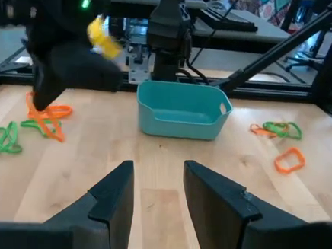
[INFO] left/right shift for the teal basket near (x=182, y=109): 7.6 cm to the right
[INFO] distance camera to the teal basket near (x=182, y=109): 47.3 cm
